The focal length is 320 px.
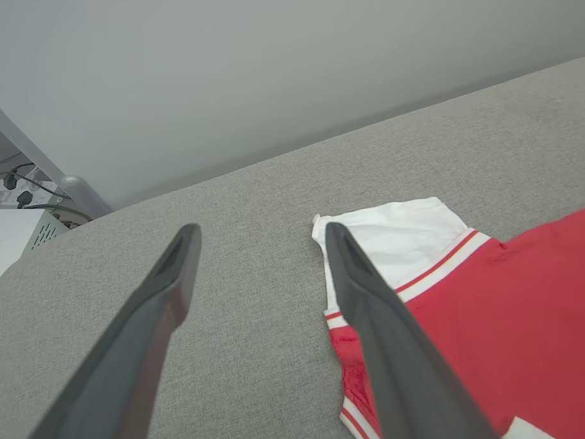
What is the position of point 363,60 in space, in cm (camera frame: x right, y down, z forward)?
(10.6, -23.9, 47.9)

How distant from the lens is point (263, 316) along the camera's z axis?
259mm

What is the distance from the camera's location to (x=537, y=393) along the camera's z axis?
22.1 cm

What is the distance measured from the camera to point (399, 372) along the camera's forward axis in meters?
0.07

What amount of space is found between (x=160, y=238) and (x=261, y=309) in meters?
0.13

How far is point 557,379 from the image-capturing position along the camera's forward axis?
0.22 m

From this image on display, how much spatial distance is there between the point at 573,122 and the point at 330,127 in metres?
0.32

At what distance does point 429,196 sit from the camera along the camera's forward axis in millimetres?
307

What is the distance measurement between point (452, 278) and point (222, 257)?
0.19 metres

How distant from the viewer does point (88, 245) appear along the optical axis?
31.2 cm

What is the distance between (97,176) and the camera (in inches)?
20.73

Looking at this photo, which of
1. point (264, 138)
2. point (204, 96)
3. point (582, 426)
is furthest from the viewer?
point (264, 138)

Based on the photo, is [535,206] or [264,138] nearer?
[535,206]

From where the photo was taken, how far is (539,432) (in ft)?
0.70

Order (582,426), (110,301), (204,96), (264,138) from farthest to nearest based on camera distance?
(264,138), (204,96), (110,301), (582,426)

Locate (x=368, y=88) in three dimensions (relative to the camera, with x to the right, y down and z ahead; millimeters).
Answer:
(123, -213, 523)

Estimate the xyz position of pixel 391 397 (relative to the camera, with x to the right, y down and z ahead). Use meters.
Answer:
(0.020, 0.036, 0.067)

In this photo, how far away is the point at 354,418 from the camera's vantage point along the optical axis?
223mm

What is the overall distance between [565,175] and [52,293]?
1.659 ft

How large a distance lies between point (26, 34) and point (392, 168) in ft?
1.43

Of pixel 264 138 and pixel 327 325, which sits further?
pixel 264 138

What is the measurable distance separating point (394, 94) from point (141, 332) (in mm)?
573

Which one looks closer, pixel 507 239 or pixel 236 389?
pixel 236 389
